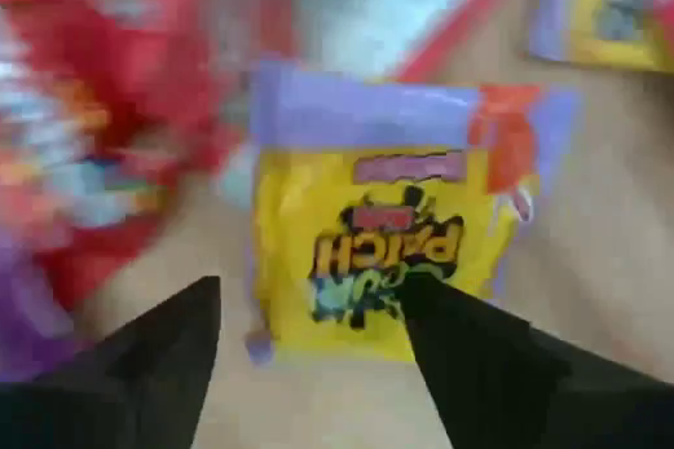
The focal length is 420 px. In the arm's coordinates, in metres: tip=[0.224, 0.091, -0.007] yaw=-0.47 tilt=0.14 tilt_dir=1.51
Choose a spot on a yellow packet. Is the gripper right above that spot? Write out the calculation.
Yellow packet: at (392, 241)
Spot straight below the gripper: (321, 294)
Offset right in the picture ≈ 0.016 m
Offset up in the picture ≈ 0.016 m
Picture right, in the arm's axes = (cos(yaw), sin(yaw)) = (cos(-0.47), sin(-0.47)) = (0.892, -0.453)
Picture up, in the arm's axes = (-sin(yaw), cos(yaw)) = (0.453, 0.892)
Move = offset right * picture right + offset up * picture up = 0.016 * (0.892, -0.453) + 0.016 * (0.453, 0.892) = (0.022, 0.007) m
New position = tip + move = (0.224, 0.091) + (0.022, 0.007) = (0.246, 0.098) m
Distance to move = sqrt(0.022^2 + 0.007^2) = 0.023 m
Lined up (within 0.02 m)? 0.023 >= 0.02, so no
